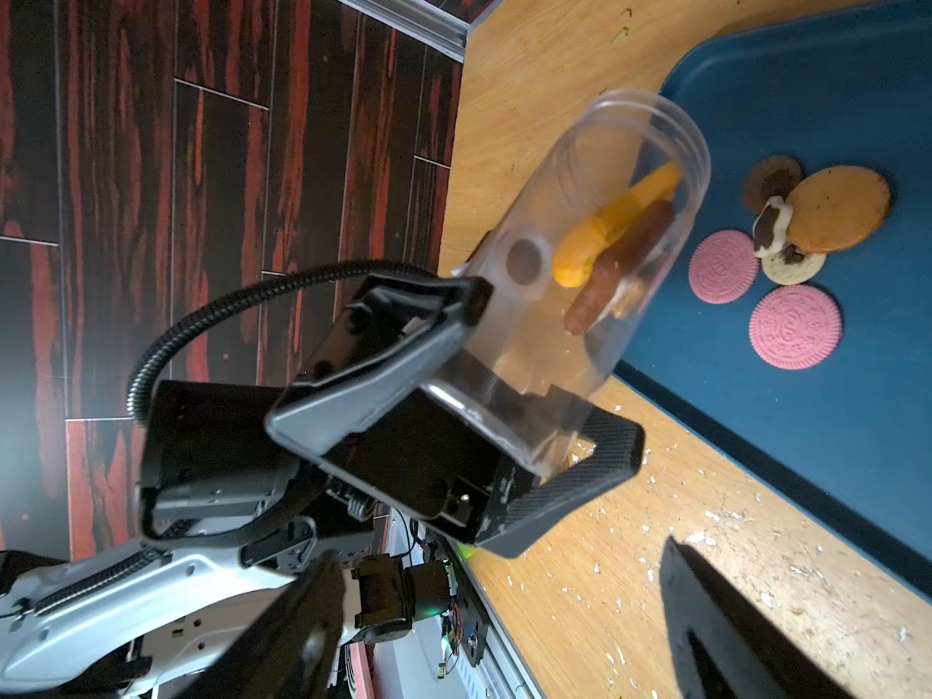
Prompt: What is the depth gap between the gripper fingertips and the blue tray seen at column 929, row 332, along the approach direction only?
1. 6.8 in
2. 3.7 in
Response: 2.

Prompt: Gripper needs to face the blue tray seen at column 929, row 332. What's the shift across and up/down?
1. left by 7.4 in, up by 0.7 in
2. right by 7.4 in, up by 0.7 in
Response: 2.

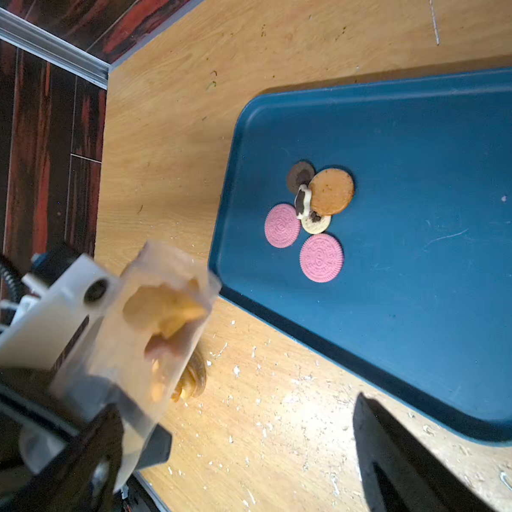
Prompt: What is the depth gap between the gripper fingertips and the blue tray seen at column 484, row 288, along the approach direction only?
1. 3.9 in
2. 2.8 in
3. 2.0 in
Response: 1.

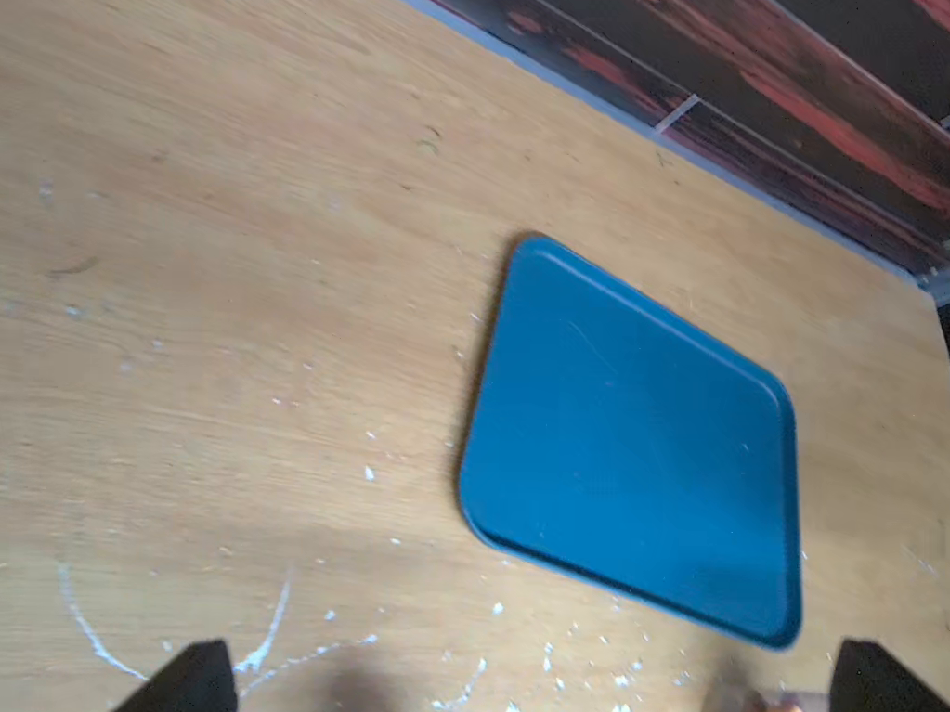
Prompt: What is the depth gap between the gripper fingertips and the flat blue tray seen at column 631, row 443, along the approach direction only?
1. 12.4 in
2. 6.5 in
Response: 1.

